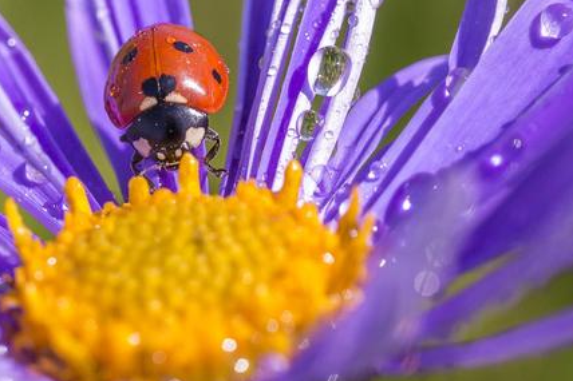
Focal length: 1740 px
**Tell me the distance from the viewpoint to the purple petal at pixel (x=528, y=50).
A. 0.082 metres
B. 0.042 metres**
A

